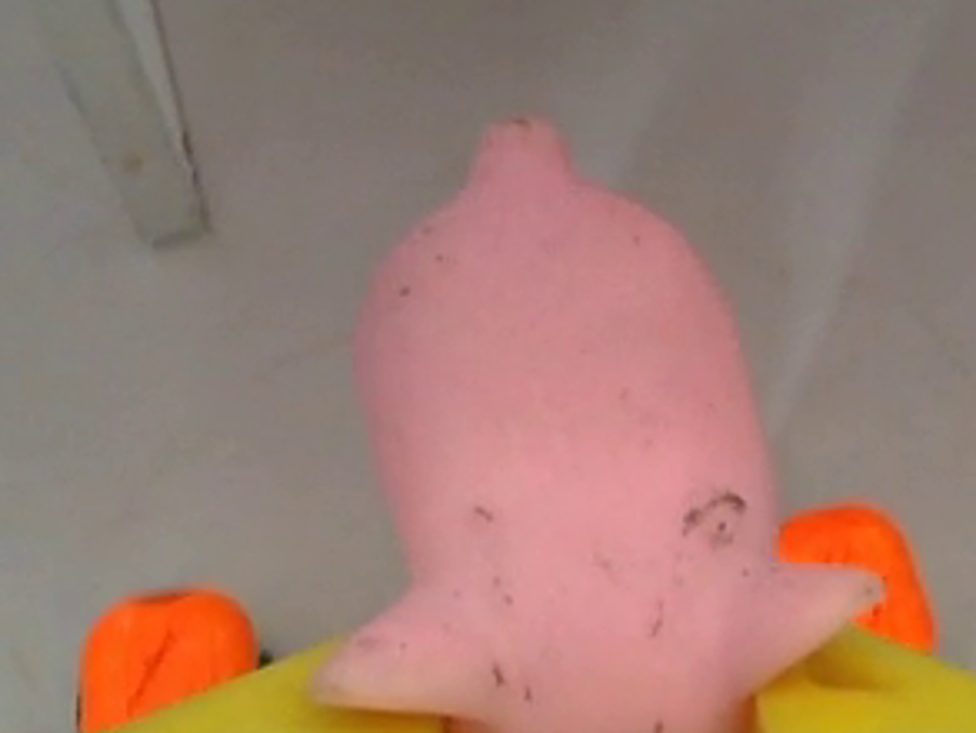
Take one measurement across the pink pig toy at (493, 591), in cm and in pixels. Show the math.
True span ≈ 3.0 cm
Edges: (357, 708), (744, 376)
Span in the image = √((744 − 357)² + (708 − 376)²) = 510 px
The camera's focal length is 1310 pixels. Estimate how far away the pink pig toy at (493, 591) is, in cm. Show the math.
Distance = focal length × true span / span in the image = 1310 × 3.0 / 510 = 7.7 cm
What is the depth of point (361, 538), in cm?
23.3
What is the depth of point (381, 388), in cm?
8.5
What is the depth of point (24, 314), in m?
0.244
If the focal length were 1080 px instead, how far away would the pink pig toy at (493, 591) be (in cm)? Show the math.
Distance = focal length × true span / span in the image = 1080 × 3.0 / 510 = 6.4 cm
